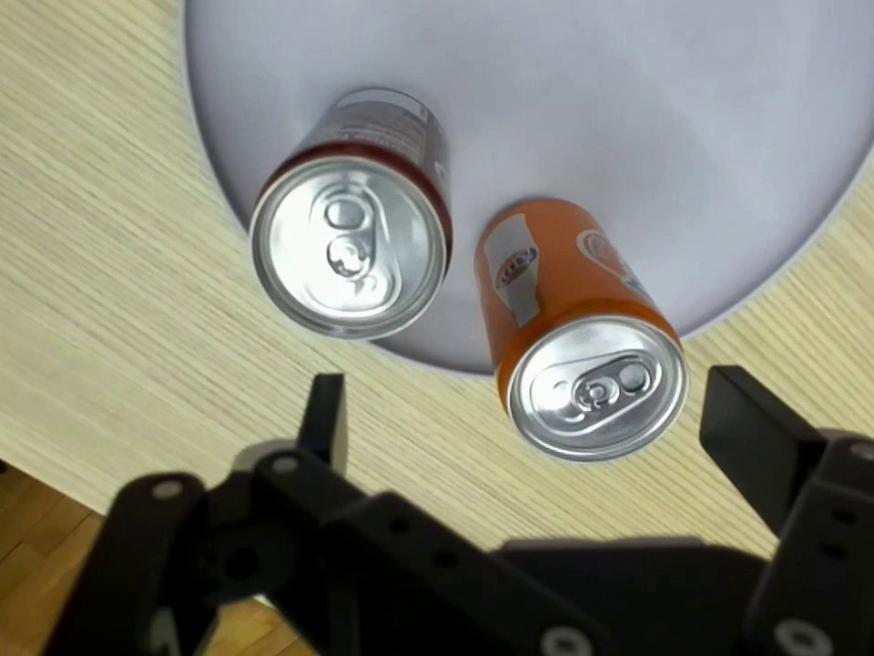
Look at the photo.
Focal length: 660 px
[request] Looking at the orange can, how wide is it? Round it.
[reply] The real width of the orange can is roughly 5 centimeters.
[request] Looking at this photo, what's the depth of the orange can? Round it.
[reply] Along the camera's viewing axis, the orange can is 22 centimeters out.
